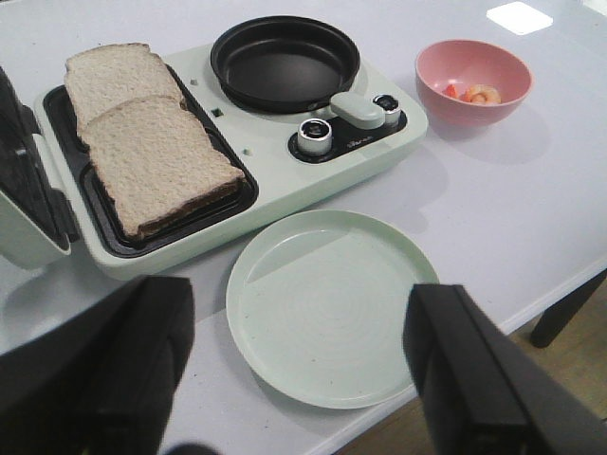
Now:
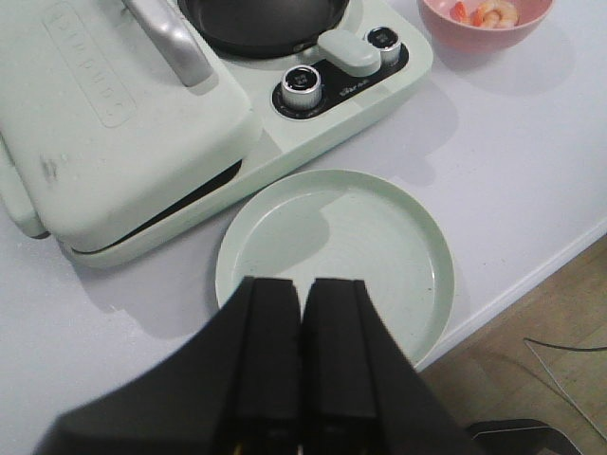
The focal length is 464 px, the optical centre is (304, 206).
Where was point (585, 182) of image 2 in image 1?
[562, 239]
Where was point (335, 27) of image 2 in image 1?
[345, 90]
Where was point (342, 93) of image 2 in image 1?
[349, 145]
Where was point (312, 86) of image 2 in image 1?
[325, 135]
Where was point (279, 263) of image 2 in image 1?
[284, 290]
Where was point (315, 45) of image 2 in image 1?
[327, 104]
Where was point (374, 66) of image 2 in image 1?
[378, 121]
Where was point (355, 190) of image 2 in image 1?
[356, 231]
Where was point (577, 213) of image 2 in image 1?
[555, 266]
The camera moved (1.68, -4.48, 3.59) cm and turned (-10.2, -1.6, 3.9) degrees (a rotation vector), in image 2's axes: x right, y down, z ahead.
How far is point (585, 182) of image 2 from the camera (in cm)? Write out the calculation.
Match in image 1: (562, 239)
Lens distortion: small
Without the rotation = (562, 239) rotated by (10.2, 1.6, -3.9) degrees = (580, 138)
Disparity in y = 138 − 182 = -44 px
Pixels from centre = 138 − 206 = -68 px
Depth = (focal length × move down − pixels from centre × move ahead) / disparity = (464 × (-4.48) − (-68) × 3.59) / (-44) = (-2078.72 − (-244.12)) / (-44) = -1834.6 / (-44) = 41.7 cm
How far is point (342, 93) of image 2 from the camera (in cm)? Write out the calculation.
Match in image 1: (349, 145)
Lens distortion: small
Without the rotation = (349, 145) rotated by (10.2, 1.6, -3.9) degrees = (357, 54)
Disparity in y = 54 − 93 = -39 px
Pixels from centre = 54 − 206 = -152 px
Depth = (focal length × move down − pixels from centre × move ahead) / disparity = (464 × (-4.48) − (-152) × 3.59) / (-39) = (-2078.72 − (-545.68)) / (-39) = -1533.04 / (-39) = 39.3 cm
